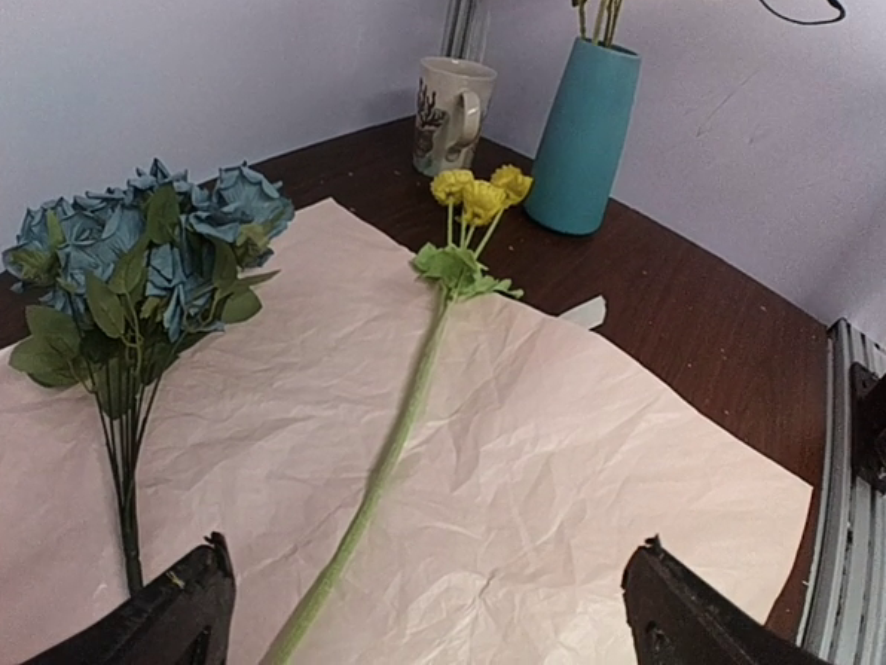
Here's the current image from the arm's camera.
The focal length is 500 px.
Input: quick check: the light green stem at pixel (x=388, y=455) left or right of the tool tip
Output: left
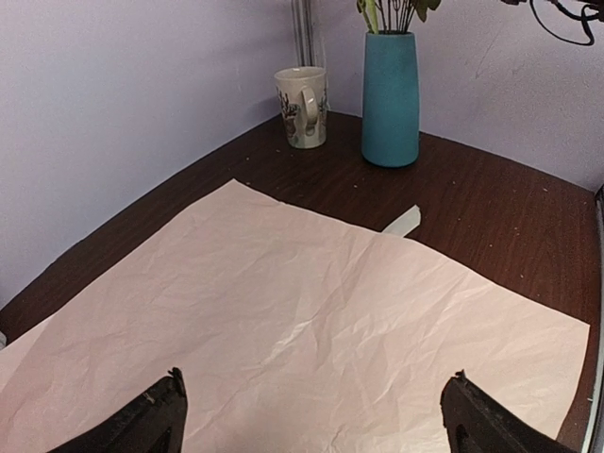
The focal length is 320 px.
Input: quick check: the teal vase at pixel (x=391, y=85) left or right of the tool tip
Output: right
